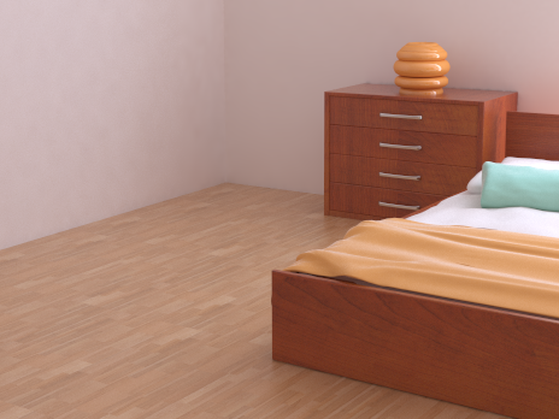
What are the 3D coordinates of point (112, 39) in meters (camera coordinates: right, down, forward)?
(-0.82, -0.84, 5.19)

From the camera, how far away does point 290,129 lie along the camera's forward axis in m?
5.87

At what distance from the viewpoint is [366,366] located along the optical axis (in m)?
3.25

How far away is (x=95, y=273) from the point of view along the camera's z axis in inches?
172

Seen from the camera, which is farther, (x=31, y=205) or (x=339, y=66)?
(x=339, y=66)

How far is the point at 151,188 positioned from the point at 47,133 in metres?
0.85

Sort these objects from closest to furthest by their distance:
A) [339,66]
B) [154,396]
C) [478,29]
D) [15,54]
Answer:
[154,396] < [15,54] < [478,29] < [339,66]

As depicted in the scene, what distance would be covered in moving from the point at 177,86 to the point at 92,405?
287 cm

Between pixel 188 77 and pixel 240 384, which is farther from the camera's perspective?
pixel 188 77

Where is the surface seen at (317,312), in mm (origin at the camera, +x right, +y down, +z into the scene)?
(114, 314, 3305)

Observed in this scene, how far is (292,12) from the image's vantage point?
225 inches

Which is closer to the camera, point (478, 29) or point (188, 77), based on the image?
point (478, 29)

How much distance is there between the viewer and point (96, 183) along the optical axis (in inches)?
206

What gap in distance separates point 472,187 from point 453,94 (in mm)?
815

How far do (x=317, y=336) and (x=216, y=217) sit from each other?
2.08 m

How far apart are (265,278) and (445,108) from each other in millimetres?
1252

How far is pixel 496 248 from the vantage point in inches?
138

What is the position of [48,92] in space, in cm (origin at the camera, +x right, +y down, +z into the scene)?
(-107, -54, 486)

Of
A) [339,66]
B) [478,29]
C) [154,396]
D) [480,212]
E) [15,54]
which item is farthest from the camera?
[339,66]

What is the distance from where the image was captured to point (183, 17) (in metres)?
5.65

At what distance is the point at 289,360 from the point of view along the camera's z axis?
3399 mm

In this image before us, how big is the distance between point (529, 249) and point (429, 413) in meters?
0.70

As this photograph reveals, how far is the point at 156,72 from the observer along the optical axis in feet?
18.1
